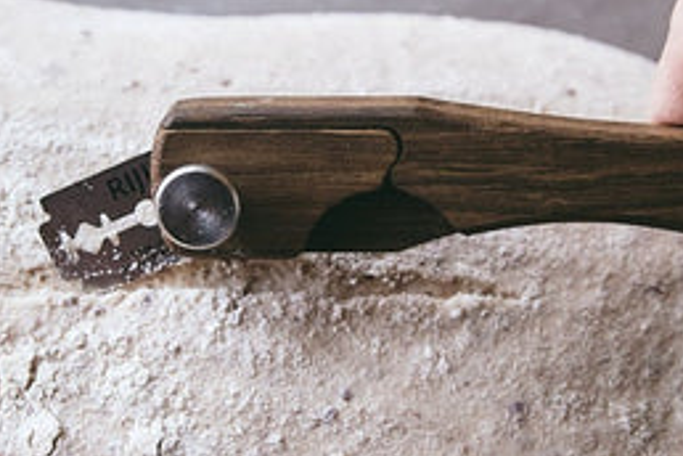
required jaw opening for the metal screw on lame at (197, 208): 0.8 inches
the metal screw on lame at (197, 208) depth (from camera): 18.9 inches
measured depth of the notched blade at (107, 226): 19.7 inches
